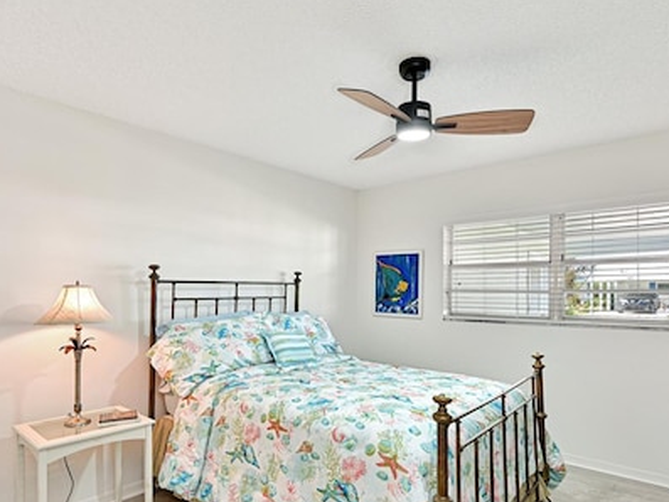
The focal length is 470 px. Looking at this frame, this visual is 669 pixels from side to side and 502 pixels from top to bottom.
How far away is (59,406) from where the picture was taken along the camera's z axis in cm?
264

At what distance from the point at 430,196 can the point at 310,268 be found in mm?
1308

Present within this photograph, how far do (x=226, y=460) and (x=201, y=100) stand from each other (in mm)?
2012

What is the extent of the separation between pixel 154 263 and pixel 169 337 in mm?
558

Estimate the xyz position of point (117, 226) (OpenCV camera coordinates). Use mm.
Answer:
(-1395, -150, 2991)

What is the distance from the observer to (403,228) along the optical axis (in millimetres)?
4685

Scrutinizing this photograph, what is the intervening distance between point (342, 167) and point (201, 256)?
148cm

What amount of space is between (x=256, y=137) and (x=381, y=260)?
1966 millimetres

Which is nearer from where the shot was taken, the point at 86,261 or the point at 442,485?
the point at 442,485

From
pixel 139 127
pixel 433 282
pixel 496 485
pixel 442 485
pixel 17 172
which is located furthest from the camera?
pixel 433 282

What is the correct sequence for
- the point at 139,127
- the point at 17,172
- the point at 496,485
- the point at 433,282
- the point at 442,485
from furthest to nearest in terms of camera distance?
the point at 433,282
the point at 139,127
the point at 17,172
the point at 496,485
the point at 442,485

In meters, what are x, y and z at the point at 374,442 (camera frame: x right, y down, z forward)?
(0.16, 0.77, 1.85)

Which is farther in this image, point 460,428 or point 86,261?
point 86,261

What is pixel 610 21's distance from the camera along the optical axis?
6.70 ft

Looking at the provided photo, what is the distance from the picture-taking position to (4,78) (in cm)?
246

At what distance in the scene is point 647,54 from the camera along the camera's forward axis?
231 cm

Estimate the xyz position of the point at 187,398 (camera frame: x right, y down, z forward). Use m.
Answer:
(-0.86, 0.87, 2.69)

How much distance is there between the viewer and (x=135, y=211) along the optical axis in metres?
3.10

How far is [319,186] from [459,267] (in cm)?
151

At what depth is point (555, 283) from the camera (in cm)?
376

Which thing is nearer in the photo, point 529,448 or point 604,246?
point 529,448

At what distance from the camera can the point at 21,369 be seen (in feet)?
8.20

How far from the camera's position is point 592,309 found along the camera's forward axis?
11.8 ft
